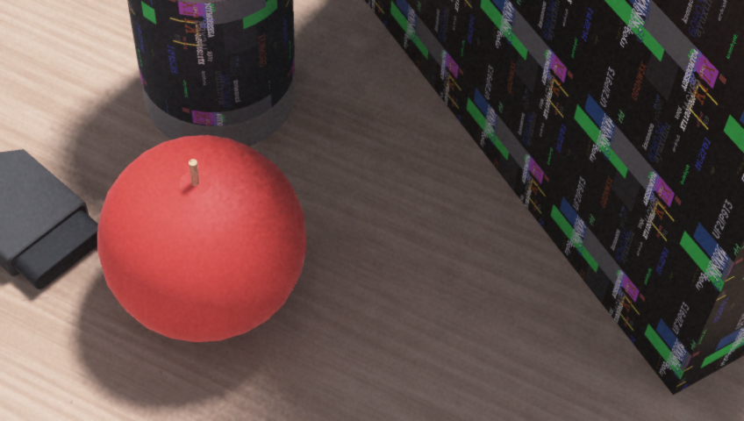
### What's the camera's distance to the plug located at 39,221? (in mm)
460 millimeters.

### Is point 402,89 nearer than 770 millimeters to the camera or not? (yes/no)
Yes.

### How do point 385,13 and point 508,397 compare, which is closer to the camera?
Point 508,397.

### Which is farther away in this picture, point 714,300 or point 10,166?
Point 10,166.

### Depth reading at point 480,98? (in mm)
478 millimeters.

